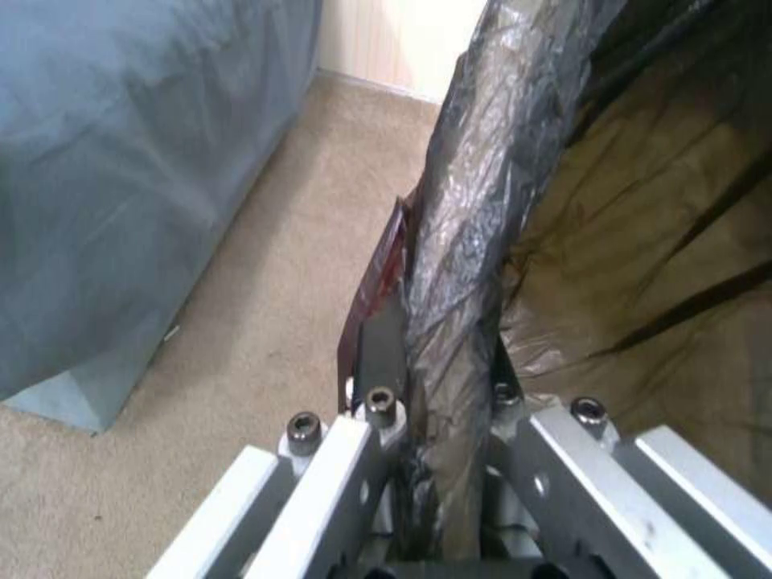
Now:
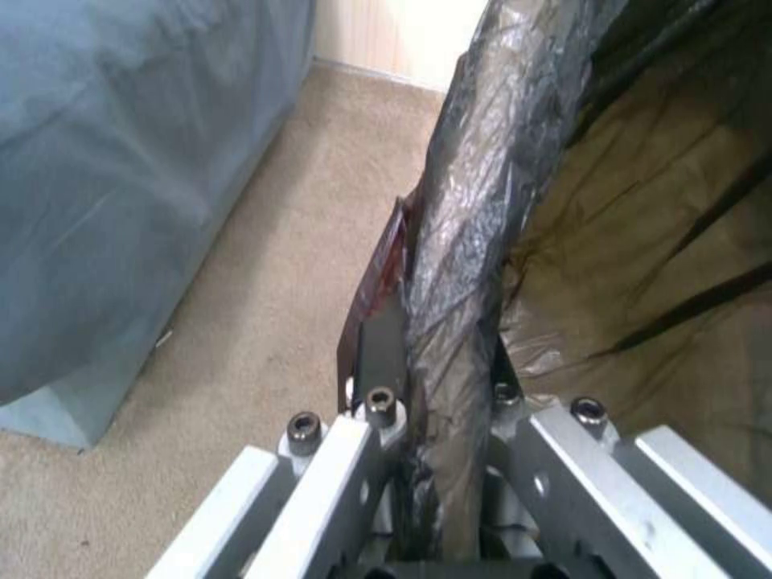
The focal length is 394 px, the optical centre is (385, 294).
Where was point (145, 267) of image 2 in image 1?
[163, 264]
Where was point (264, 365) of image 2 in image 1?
[265, 360]
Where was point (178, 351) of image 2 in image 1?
[185, 345]
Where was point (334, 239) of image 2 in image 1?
[333, 243]
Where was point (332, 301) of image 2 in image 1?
[330, 302]
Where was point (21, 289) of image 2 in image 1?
[63, 280]
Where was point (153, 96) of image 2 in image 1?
[173, 113]
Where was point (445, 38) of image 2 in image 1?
[444, 53]
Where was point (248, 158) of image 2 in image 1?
[254, 167]
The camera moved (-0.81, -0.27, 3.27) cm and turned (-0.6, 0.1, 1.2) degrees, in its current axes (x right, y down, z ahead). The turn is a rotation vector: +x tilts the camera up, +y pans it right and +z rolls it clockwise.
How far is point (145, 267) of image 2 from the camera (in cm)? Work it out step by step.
Same point in image 1: (163, 264)
Lens distortion: small
With the camera's turn undone = (163, 264) rotated by (0.6, -0.1, -1.2) degrees = (161, 264)
Parallax in x = 161 - 145 = 16 px
Pixels from centre = 161 - 385 = -224 px
Depth = (focal length * move right - pixels from centre * move ahead) / parallax = (394 * (-0.81) - (-224) * 3.27) / 16 = (-319.14 - (-732.48)) / 16 = 413.34 / 16 = 25.8 cm
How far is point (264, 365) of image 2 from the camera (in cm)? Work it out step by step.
Same point in image 1: (265, 360)
Lens distortion: small, but non-square pixels can throw off triangulation
Depth by eye: about 48.4 cm
